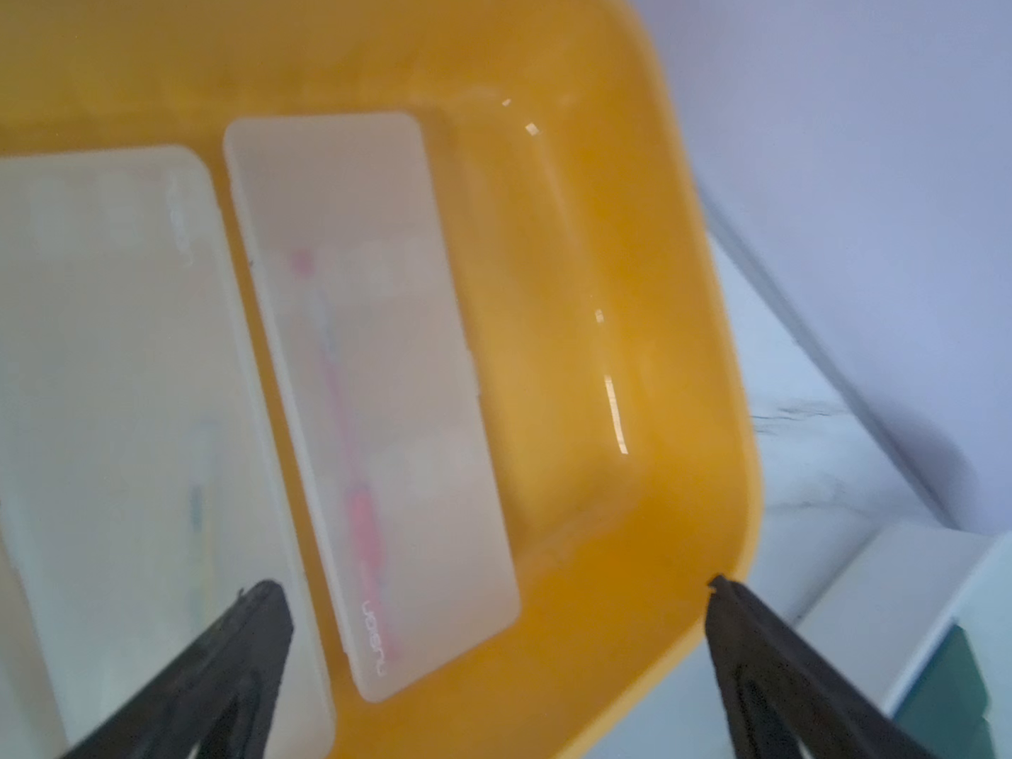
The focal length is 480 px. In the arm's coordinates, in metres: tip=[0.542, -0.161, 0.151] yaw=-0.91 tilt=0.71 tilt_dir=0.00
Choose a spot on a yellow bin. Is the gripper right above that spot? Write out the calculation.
Yellow bin: pixel (33, 42)
Spot straight below the gripper: (387, 498)
Offset right in the picture ≈ -0.097 m
Offset up in the picture ≈ 0.123 m
Picture right, in the arm's axes = (cos(yaw), sin(yaw)) = (cos(-0.91), sin(-0.91)) = (0.614, -0.790)
Picture up, in the arm's axes = (-sin(yaw), cos(yaw)) = (0.790, 0.614)
Move = offset right × picture right + offset up × picture up = -0.097 × (0.614, -0.790) + 0.123 × (0.790, 0.614) = (0.038, 0.152) m
Target = tip + move = (0.542, -0.161) + (0.038, 0.152) = (0.580, -0.009) m
Length of the move = √(0.038² + 0.152²) = 0.157 m
Lined up (within 0.02 m)? 0.157 ≥ 0.02, so no
